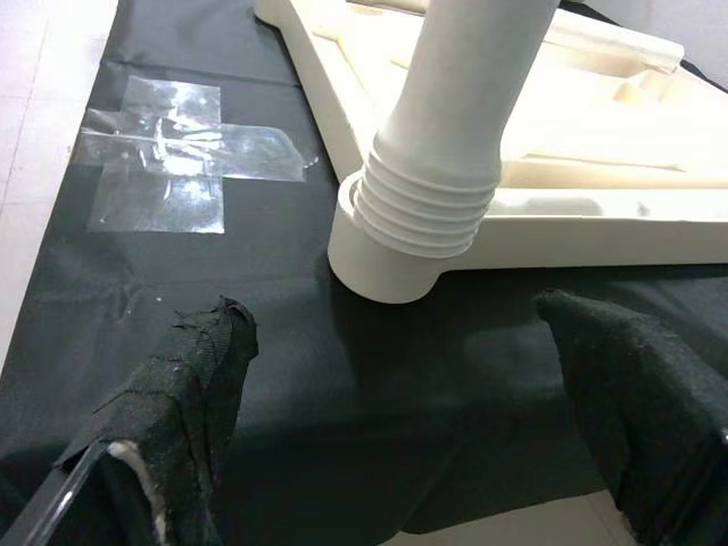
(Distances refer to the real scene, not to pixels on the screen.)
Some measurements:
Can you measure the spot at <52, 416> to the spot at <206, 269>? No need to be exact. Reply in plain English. The distance is about 8 cm.
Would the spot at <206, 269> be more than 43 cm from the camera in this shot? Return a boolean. false
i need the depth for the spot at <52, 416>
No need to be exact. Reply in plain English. 14 cm, roughly.
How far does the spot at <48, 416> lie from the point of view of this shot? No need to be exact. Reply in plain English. That's 14 cm.
